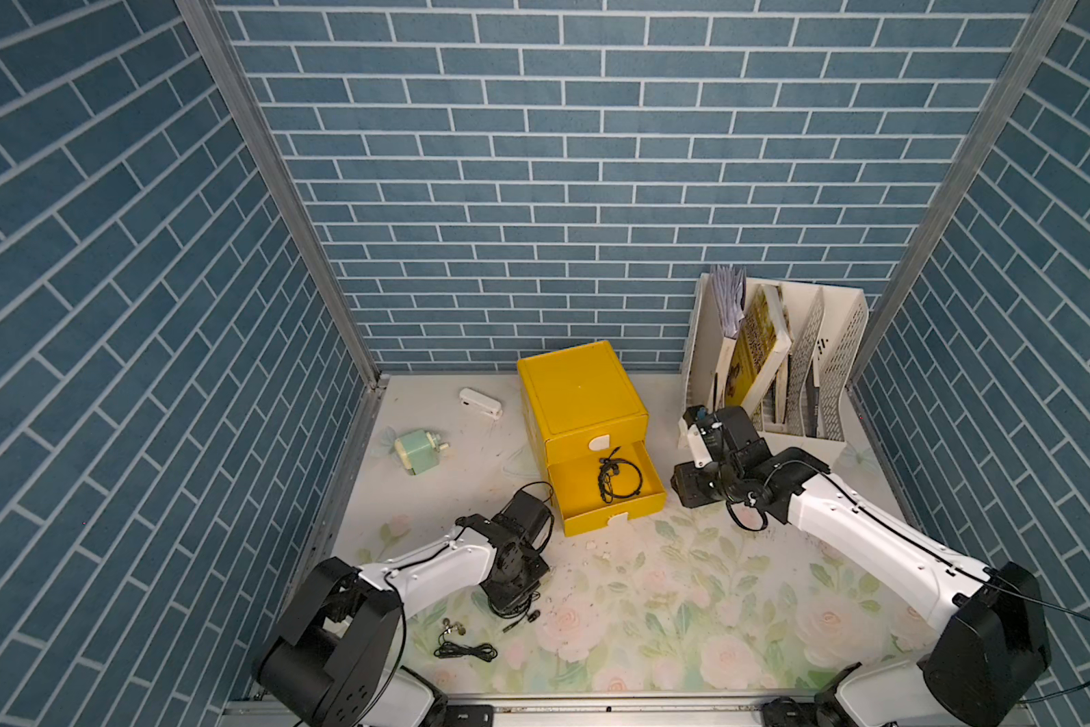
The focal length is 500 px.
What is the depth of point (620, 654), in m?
0.83
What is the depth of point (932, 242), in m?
0.99
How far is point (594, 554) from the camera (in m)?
0.94
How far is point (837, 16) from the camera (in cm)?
72.9
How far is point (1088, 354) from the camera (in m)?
0.67
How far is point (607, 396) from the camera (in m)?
0.90
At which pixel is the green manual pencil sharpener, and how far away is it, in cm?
(419, 452), 100.2 cm
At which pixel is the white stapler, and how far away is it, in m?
(490, 406), 1.133 m
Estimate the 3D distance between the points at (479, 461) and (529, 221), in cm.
49.8
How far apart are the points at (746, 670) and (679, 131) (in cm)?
89.7
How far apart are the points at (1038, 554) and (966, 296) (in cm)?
44.6
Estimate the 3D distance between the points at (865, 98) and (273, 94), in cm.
94.7
